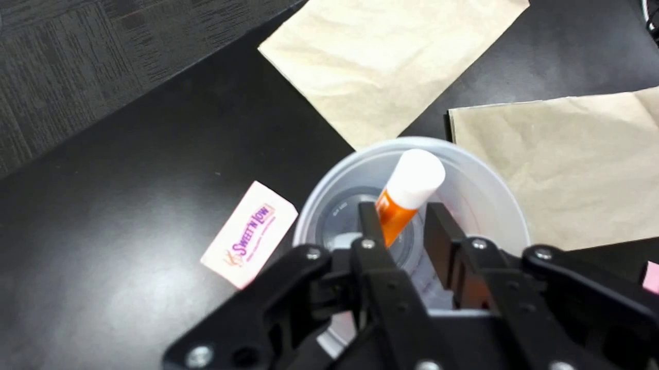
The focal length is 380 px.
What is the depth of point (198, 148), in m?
0.24
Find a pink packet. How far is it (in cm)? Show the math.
Position in the image: (261, 219)
Opposite edges: (222, 276), (278, 194)
Size in the image = sqrt((278 - 222)**2 + (276 - 194)**2) = 99 px
Real size ~ 6.2 cm
Distance = focal length * real size / size in the image = 380 * 6.2 / 99 = 23.8 cm
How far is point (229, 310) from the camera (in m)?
0.09
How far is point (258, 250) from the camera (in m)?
0.24
